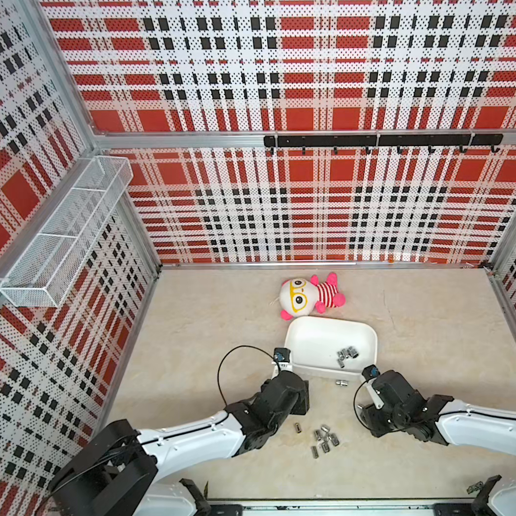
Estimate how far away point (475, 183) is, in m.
1.05
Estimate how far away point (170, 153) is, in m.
0.96
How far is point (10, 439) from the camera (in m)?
0.68
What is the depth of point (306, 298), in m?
1.05
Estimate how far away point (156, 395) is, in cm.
93.4
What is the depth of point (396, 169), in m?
1.02
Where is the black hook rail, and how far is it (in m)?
(301, 142), 0.898 m
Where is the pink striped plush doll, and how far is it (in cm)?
(299, 297), 105.3 cm
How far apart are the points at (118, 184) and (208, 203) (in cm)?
29.5
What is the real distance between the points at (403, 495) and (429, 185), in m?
0.83
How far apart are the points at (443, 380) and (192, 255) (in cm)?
90.8
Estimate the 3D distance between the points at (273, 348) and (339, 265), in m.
0.61
